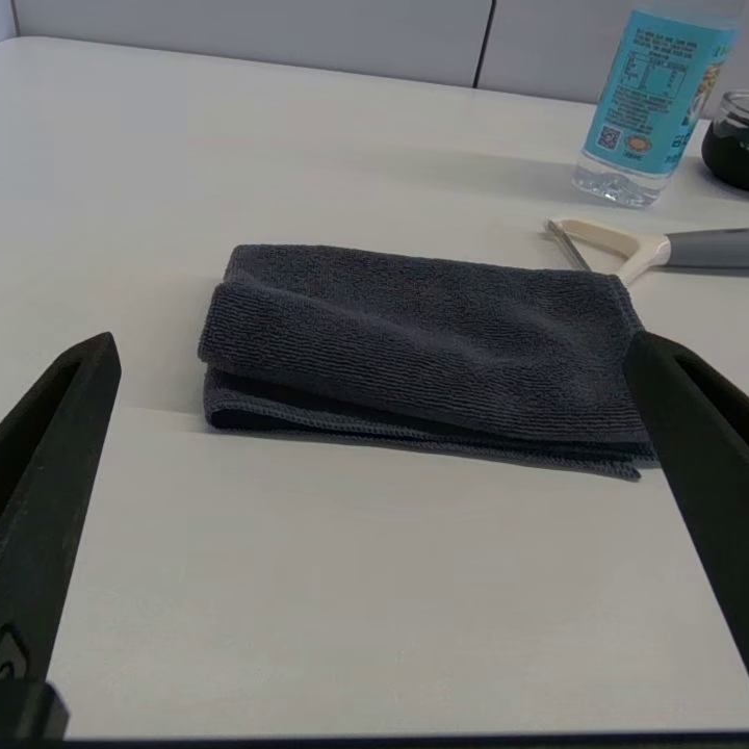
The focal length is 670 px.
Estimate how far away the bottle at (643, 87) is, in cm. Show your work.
Physical size ~ 5.6 cm
Edge pixels: (609, 75), (701, 109)
Size in pixels = sqrt((701 - 609)**2 + (109 - 75)**2) = 98 px
Depth = focal length * physical size / size in pixels = 670 * 5.6 / 98 = 38.3 cm
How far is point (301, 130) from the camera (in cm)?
47.3
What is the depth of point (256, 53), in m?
0.579
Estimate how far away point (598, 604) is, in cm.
20.6
